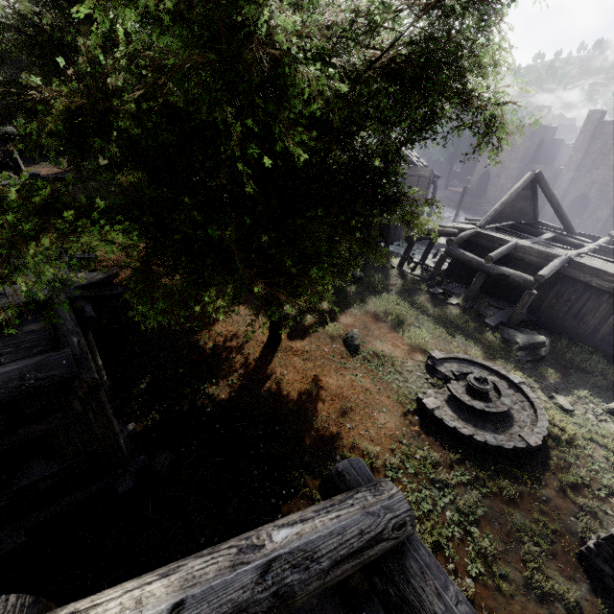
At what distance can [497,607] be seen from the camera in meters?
5.87

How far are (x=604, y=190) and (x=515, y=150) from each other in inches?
445

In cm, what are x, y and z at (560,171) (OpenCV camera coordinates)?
(3107, -1662, 3759)

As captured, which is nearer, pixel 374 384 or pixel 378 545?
pixel 378 545

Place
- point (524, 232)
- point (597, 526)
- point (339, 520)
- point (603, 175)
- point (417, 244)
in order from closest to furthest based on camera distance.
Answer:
1. point (339, 520)
2. point (597, 526)
3. point (524, 232)
4. point (417, 244)
5. point (603, 175)

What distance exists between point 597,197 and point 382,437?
4314cm

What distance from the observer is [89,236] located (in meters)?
4.01

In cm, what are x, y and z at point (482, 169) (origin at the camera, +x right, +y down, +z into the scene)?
(2508, -1972, 4397)

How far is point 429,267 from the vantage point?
20078mm

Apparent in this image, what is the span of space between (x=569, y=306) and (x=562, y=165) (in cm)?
5237

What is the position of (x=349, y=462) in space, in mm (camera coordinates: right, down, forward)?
(392, 1430, 2816)

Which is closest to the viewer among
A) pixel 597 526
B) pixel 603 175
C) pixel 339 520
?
pixel 339 520

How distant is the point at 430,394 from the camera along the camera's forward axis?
10.1 metres

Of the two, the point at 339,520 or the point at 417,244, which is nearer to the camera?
the point at 339,520

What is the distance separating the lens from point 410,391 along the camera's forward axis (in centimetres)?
1045

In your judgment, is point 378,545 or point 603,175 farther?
point 603,175

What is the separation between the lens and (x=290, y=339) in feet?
39.5

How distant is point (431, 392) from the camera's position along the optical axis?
10.2 meters

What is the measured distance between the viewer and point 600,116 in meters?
32.9

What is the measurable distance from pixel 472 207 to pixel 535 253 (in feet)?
109

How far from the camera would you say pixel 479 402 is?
31.2 feet

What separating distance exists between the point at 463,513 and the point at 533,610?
178 cm

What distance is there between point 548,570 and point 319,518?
7.92 metres
